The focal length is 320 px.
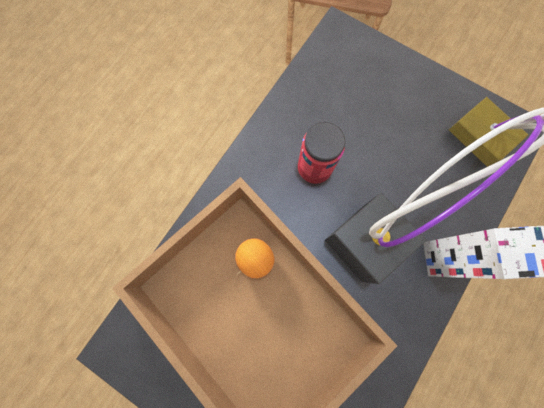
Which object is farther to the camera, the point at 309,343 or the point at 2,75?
the point at 2,75

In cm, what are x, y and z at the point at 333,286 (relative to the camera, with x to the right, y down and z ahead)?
(10.7, 14.4, 55.6)

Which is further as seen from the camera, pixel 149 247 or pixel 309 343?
pixel 149 247

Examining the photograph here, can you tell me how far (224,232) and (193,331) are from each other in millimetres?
197

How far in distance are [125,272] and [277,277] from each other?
1184mm

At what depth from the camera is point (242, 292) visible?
2.052ft

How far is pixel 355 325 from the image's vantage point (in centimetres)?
61.1

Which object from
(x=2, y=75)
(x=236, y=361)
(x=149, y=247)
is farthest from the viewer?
(x=2, y=75)

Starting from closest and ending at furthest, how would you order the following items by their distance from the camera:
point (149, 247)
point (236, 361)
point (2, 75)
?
point (236, 361) → point (149, 247) → point (2, 75)

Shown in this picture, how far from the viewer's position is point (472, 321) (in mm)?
1484

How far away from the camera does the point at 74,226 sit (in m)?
1.599

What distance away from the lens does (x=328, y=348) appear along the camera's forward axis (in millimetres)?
603

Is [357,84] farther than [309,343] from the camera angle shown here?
Yes

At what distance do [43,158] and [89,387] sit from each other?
1.161 meters

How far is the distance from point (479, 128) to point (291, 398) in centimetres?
64.4

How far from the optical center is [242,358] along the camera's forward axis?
1.973 feet

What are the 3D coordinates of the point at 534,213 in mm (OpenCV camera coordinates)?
(1301, 49, 1583)

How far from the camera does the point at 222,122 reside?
1.705m

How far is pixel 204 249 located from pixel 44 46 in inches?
75.51

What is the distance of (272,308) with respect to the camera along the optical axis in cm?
61.9

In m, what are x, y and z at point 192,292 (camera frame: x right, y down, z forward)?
(-0.156, 0.173, 0.627)

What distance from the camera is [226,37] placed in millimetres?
1811

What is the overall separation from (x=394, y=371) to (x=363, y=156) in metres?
0.426
